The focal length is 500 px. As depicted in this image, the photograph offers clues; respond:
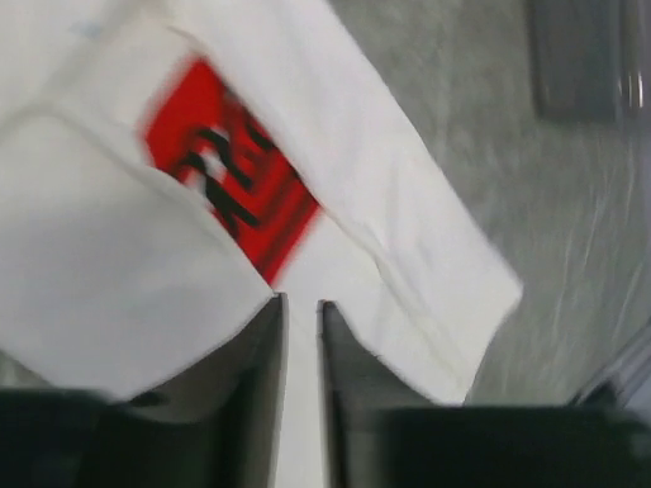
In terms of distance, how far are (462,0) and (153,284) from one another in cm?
34.8

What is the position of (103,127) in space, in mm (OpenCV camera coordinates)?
(-111, -58, 245)

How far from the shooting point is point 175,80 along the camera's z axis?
10.55 inches

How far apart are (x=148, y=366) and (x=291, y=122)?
0.17m

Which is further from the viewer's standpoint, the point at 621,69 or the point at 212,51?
the point at 621,69

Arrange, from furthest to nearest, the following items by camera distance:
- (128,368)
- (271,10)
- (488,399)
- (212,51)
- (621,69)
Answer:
(621,69), (488,399), (271,10), (212,51), (128,368)

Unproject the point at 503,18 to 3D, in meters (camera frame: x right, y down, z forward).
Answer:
(0.165, -0.208, 0.459)

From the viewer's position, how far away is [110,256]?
0.815 feet

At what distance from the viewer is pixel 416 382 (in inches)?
15.42

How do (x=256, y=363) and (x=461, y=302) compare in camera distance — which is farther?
(x=461, y=302)

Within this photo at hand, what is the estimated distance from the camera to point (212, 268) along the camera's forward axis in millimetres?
283

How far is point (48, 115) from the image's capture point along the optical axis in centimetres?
23.0

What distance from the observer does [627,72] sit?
50.7 cm

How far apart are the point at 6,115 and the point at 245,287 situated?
0.15 meters

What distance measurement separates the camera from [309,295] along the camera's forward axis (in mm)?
326

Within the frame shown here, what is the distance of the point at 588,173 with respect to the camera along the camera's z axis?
57.1cm

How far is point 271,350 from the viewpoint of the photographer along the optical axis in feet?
0.37

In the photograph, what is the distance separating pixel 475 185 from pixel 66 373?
34.5cm

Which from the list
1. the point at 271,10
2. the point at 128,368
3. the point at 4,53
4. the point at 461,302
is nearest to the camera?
the point at 4,53

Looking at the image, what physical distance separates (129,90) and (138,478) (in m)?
0.25

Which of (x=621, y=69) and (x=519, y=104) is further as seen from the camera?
(x=621, y=69)

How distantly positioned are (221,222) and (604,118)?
1.421ft

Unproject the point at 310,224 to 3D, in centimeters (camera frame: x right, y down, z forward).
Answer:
(-1.0, -1.2, 32.6)
